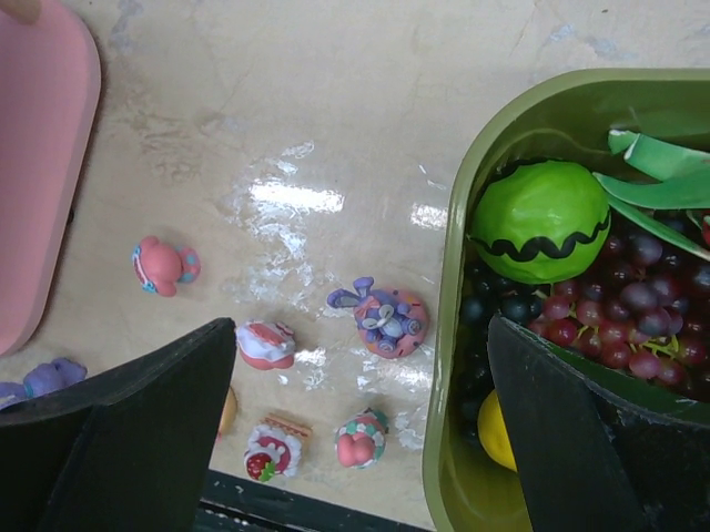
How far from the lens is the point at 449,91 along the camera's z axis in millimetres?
385

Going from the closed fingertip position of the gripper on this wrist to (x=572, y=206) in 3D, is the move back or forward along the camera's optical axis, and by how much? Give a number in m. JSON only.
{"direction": "forward", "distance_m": 0.094}

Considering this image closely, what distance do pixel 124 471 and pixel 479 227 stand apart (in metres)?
0.235

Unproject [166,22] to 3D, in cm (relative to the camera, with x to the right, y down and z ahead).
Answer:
(-20.1, -25.5, 43.9)

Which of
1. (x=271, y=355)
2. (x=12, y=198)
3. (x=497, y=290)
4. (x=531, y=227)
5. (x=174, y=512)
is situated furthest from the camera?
(x=12, y=198)

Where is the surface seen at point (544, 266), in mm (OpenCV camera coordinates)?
(106, -4, 256)

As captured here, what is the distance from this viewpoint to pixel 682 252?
0.892 feet

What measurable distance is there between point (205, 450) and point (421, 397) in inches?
11.72

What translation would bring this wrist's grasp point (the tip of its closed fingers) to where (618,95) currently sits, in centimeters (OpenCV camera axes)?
(13.2, -10.9, 7.2)

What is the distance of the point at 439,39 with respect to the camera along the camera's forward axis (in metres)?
0.386

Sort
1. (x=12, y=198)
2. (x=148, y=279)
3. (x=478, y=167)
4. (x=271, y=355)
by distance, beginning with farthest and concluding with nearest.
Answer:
(x=12, y=198) > (x=148, y=279) > (x=271, y=355) > (x=478, y=167)

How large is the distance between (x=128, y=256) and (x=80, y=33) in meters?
0.224

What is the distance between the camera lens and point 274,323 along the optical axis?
42.0 centimetres

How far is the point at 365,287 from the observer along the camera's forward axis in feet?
1.087

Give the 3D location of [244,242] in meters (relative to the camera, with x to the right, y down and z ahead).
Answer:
(-0.116, -0.030, 0.426)

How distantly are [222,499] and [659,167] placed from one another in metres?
0.473

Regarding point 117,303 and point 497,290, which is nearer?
point 497,290

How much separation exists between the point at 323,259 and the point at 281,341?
0.285 feet

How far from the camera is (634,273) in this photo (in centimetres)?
27.7

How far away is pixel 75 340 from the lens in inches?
18.37

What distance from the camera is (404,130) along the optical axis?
39.4cm

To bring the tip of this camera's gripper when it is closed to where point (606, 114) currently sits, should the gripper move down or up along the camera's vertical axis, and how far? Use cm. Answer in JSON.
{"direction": "up", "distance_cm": 10.7}

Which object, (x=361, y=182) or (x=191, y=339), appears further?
(x=361, y=182)

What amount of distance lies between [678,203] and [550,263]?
0.291 ft

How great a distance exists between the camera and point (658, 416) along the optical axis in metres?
0.065

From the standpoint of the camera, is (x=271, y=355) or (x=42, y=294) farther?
(x=42, y=294)

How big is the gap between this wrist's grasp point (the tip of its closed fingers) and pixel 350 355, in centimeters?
26.5
